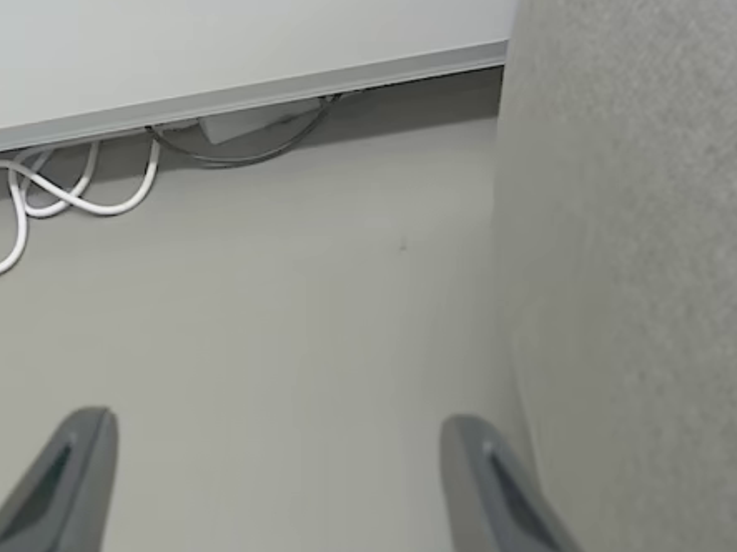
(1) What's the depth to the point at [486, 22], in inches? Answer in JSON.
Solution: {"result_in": 26.0}
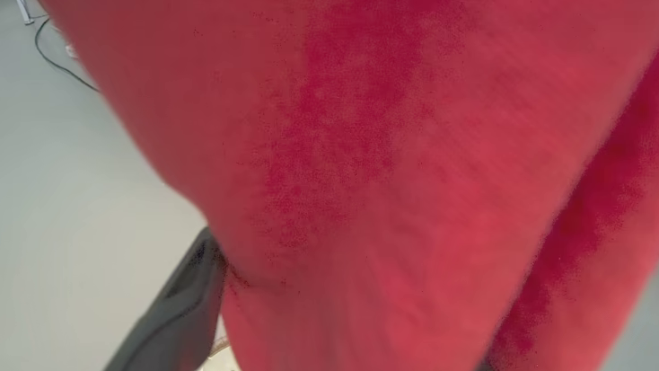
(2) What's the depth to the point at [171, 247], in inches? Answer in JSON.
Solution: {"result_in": 29.4}
